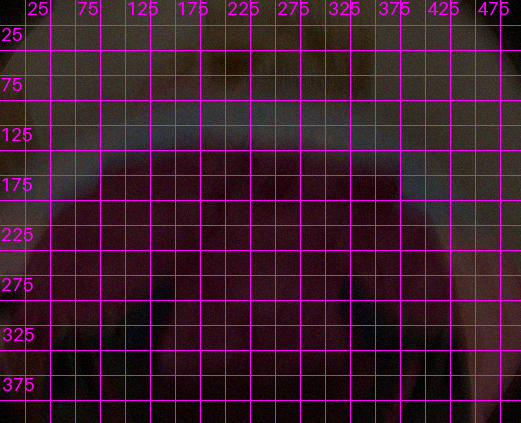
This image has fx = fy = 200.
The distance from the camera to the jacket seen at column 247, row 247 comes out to 13 centimetres.
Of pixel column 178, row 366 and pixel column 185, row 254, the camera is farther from pixel column 185, row 254.
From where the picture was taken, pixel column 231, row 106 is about 67 centimetres away.
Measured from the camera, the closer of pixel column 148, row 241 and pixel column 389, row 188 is pixel column 148, row 241.
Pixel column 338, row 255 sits 13 centimetres from the camera.
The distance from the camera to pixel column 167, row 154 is 22 centimetres.
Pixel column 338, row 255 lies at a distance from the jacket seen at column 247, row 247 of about 6 centimetres.
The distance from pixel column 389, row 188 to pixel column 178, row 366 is 23 centimetres.
